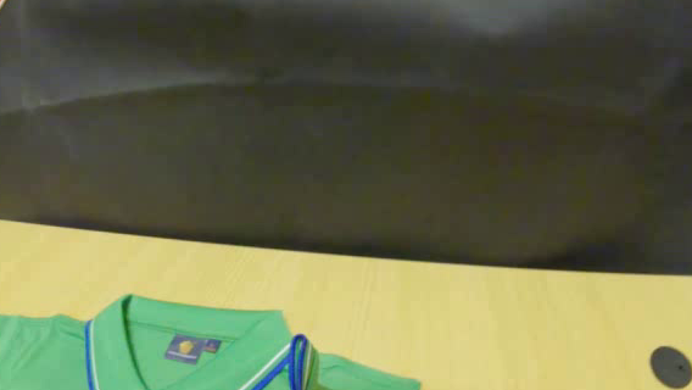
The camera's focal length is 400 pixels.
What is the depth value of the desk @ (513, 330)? Depth: 28.1 cm.
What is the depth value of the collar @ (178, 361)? Depth: 23.9 cm.
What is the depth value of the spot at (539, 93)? Depth: 28.5 cm.
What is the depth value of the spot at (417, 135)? Depth: 32.3 cm.
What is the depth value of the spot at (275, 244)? Depth: 40.2 cm.
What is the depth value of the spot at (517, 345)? Depth: 26.5 cm.
